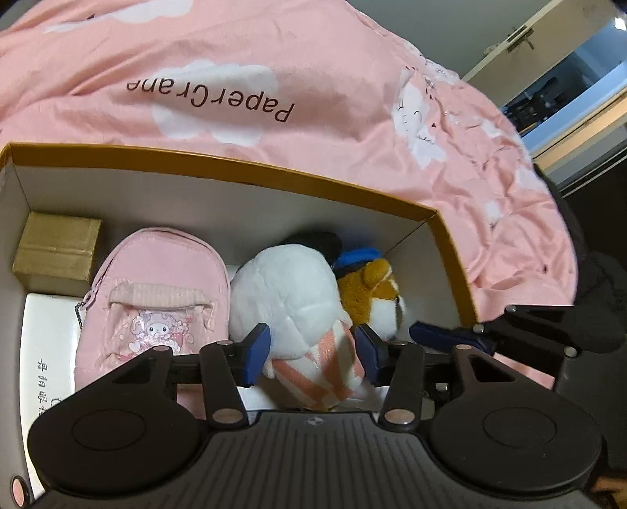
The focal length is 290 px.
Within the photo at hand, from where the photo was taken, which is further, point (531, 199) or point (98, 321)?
point (531, 199)

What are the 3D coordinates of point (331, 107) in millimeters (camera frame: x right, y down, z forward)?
(19, -169, 290)

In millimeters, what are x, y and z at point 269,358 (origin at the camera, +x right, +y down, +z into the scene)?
(-26, 57, 164)

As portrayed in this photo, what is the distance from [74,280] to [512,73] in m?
2.323

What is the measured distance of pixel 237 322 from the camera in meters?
0.169

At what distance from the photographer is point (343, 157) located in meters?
0.311

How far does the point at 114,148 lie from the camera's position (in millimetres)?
107

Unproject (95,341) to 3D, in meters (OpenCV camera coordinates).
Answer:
(-0.113, 0.041, 0.116)

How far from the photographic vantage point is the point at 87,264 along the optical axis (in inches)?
5.06

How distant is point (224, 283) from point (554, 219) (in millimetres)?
633

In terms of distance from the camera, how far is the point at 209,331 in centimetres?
15.2

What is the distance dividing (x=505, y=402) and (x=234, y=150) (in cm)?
29.1

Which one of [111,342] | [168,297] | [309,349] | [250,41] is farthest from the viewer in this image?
[250,41]

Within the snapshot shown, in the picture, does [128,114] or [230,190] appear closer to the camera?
[230,190]

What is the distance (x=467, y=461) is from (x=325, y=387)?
4.98 inches

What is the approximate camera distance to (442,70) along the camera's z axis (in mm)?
768

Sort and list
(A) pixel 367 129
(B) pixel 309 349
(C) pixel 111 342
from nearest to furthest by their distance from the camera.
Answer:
(C) pixel 111 342 < (B) pixel 309 349 < (A) pixel 367 129

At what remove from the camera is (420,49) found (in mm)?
1354

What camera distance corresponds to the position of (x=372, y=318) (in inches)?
7.95

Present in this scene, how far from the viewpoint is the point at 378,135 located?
13.02 inches

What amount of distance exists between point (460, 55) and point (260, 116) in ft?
5.993

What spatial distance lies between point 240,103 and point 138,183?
0.556 feet

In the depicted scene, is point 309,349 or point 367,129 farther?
point 367,129
